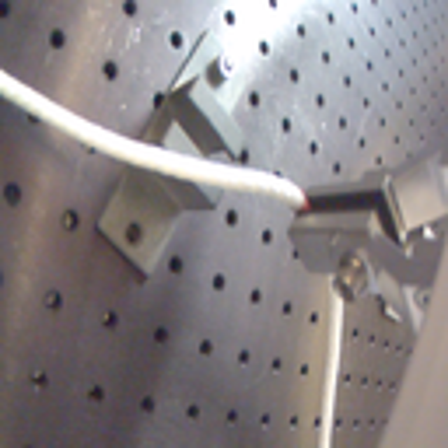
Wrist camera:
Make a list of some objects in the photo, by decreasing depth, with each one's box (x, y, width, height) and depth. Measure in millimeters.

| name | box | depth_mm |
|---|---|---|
| gray metal bracket | [98, 35, 147, 241] | 150 |
| white rope | [0, 70, 308, 140] | 121 |

